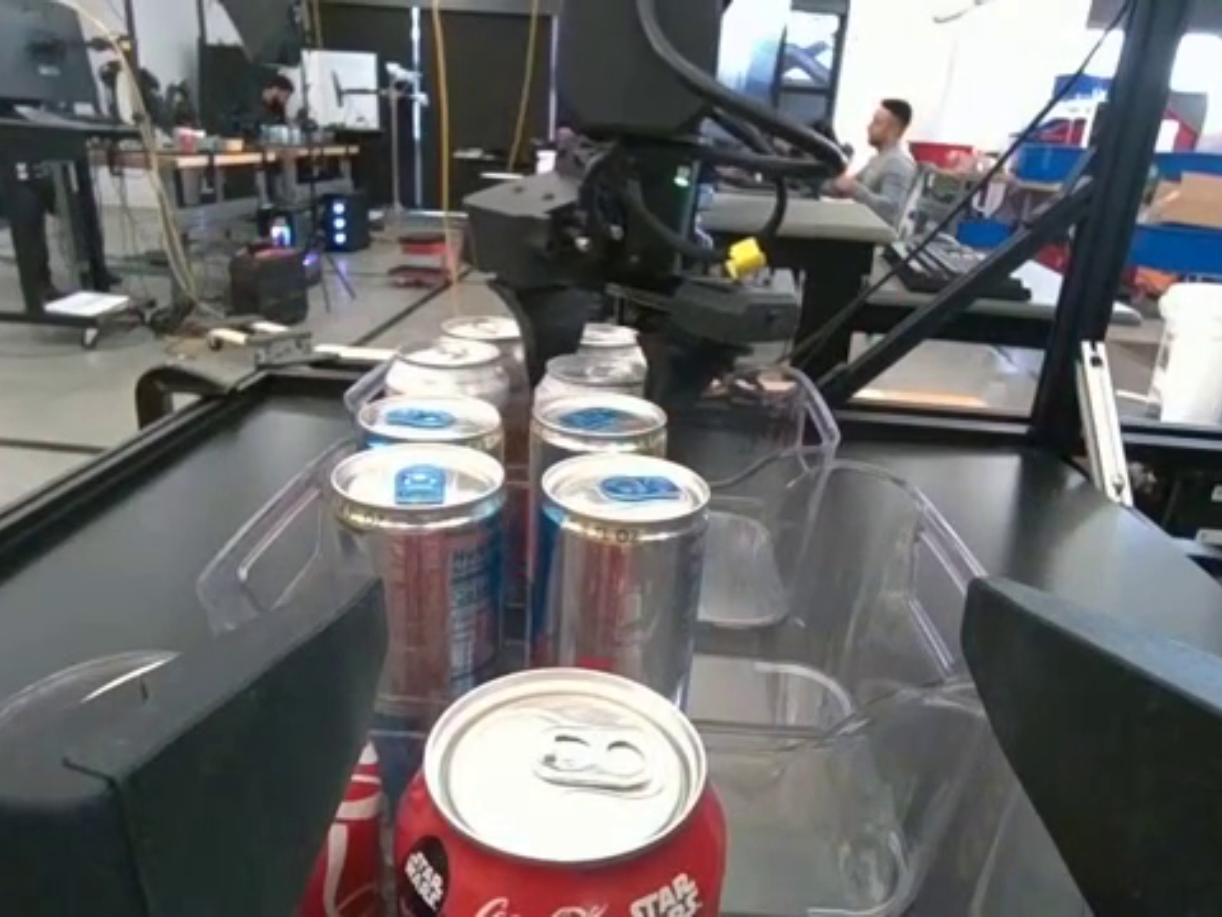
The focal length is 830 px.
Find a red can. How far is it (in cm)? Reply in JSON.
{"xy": [563, 813], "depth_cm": 14.4}
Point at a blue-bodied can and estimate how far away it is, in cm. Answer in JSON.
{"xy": [619, 556], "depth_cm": 23.2}
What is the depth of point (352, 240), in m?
4.830
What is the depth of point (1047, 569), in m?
0.523
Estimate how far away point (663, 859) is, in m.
0.142
